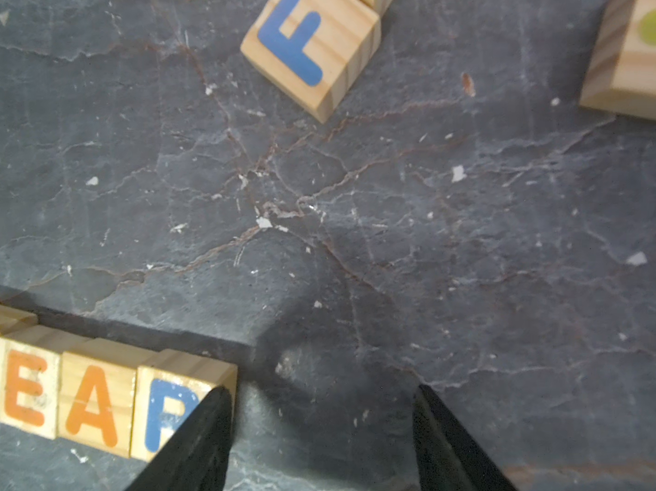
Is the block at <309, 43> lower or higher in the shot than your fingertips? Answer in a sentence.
In the shot, the block at <309, 43> appears higher than the fingertips.
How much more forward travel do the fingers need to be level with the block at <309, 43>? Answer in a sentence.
The forward distance from the fingertips along the approach axis to the block at <309, 43> is 39mm.
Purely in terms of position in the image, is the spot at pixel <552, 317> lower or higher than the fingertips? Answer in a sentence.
In the image, the spot at pixel <552, 317> appears higher than the fingertips.
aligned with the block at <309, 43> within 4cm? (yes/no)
No.
